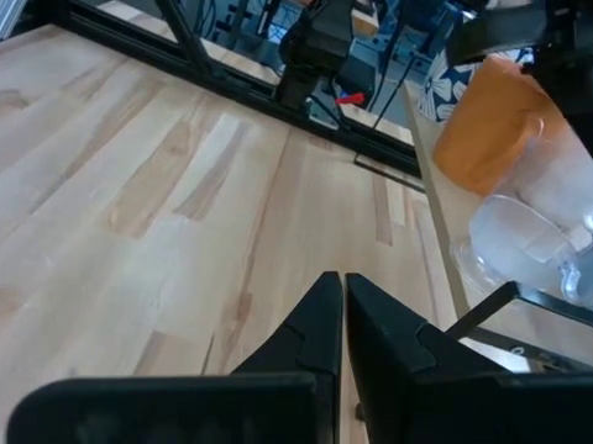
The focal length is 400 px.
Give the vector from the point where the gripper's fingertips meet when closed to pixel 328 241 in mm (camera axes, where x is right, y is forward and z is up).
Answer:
(21, 351, -4)

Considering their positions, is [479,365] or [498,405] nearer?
[498,405]

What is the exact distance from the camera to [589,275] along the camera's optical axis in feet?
0.77

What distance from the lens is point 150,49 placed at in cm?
60.1

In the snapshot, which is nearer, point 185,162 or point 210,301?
point 210,301

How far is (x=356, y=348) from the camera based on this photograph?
91mm

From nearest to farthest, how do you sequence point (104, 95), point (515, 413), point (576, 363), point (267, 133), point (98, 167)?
point (515, 413)
point (576, 363)
point (98, 167)
point (104, 95)
point (267, 133)

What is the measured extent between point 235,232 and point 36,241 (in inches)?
6.69

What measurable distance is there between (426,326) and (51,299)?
0.30 metres

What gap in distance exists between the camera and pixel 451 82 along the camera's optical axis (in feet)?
1.35

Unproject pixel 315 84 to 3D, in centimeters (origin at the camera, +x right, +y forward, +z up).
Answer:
(3.0, 61.4, 21.2)

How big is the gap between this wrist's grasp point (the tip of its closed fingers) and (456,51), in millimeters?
196

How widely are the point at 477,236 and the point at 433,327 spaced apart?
8.27 inches

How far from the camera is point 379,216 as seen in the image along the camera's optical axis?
1.769 ft

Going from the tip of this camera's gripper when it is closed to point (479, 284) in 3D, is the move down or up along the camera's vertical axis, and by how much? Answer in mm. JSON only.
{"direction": "down", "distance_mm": 22}

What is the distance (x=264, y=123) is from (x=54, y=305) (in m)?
0.39

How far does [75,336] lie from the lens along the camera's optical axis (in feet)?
0.93

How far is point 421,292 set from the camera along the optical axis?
0.46 meters

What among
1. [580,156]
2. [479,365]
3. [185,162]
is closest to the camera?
[479,365]

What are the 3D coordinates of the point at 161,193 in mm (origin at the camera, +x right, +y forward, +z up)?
(-138, 417, 30)

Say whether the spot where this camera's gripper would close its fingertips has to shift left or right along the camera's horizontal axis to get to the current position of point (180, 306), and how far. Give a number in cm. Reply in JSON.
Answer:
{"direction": "left", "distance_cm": 10.9}

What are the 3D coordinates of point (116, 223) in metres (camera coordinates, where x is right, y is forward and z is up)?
(-0.162, 0.367, -0.002)

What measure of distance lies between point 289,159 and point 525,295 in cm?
39.8

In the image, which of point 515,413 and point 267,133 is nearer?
point 515,413

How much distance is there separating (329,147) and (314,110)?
65 mm

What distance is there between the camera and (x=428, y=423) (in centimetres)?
5.5

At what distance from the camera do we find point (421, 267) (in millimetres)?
491
